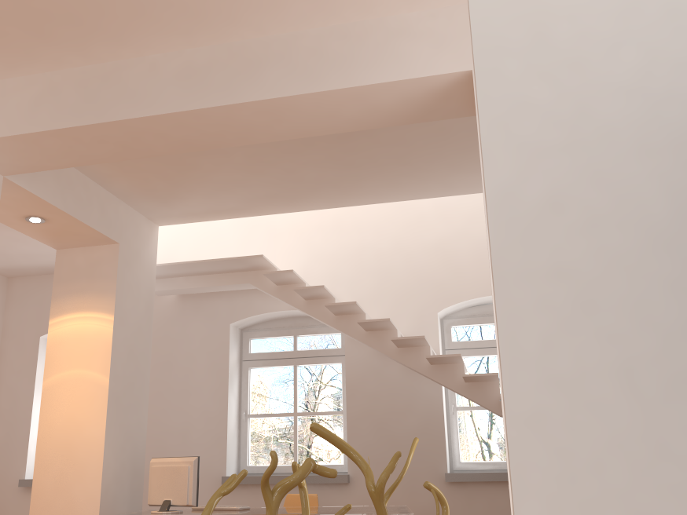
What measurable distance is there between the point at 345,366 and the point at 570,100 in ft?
21.8

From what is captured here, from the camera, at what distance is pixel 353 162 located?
218 inches

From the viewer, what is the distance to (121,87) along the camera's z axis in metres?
4.04

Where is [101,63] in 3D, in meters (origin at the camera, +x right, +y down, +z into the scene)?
(-1.45, -1.16, 4.12)

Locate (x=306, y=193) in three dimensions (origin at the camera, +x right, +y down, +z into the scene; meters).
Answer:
(-0.33, -0.57, 6.15)

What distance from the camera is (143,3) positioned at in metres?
3.61

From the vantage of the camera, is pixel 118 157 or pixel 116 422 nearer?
pixel 118 157

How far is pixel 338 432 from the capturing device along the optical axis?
363 inches

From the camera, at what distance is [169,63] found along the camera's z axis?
4.01m

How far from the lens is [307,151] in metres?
5.35

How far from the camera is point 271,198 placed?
6.24 metres

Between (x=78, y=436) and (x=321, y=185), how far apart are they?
2894mm

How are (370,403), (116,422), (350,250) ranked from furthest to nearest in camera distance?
(350,250) > (370,403) > (116,422)

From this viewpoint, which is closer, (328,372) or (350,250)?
(350,250)

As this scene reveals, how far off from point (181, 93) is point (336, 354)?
4362mm

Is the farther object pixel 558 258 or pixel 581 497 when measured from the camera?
pixel 558 258

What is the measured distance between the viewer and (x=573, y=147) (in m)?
0.80

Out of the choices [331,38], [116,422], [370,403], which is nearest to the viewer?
[331,38]

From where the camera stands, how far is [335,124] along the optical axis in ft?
13.4

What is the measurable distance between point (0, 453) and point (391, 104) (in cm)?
659

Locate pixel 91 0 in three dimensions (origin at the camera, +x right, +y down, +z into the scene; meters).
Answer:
(-1.30, -1.33, 3.57)

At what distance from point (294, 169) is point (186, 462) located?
2.47 meters

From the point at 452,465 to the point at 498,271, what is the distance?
267 inches
